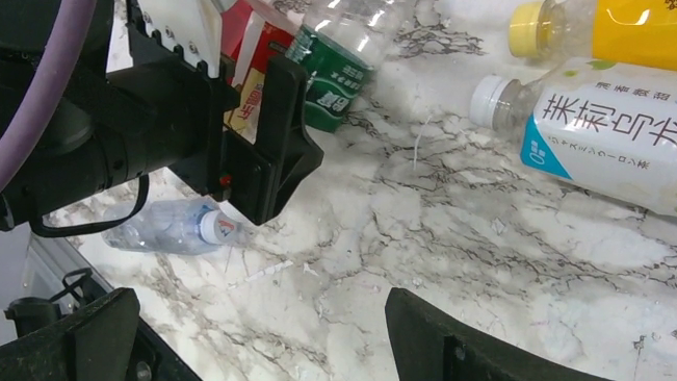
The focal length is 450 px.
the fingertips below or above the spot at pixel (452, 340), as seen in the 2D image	above
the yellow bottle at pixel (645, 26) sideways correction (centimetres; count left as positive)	-18.0
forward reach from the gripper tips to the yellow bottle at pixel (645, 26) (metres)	0.127
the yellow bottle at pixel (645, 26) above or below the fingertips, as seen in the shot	above
